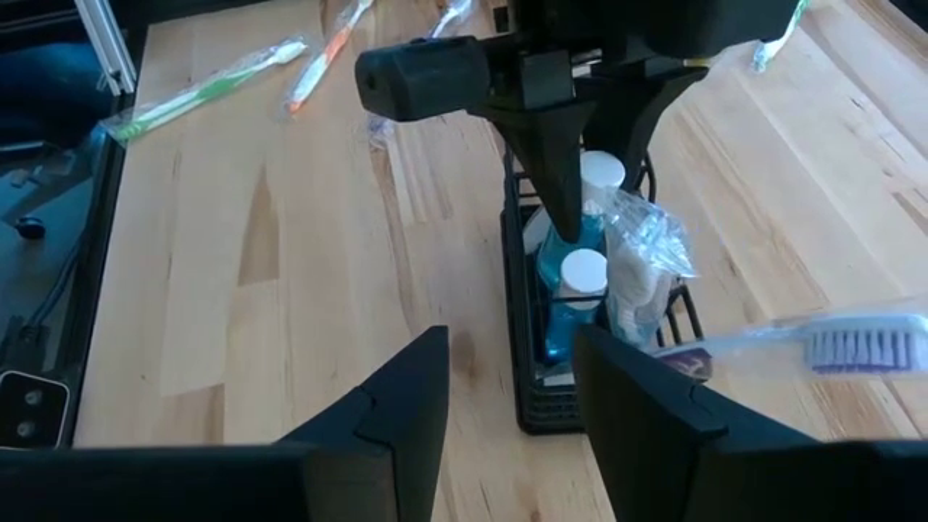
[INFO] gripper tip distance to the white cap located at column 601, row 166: 12.5 centimetres.
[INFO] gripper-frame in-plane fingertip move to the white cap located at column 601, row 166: Right by 4.6 centimetres, then up by 2.1 centimetres.
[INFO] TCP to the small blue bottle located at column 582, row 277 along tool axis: 9.9 centimetres.
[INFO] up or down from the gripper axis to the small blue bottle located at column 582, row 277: Down.
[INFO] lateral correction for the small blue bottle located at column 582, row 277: Right.
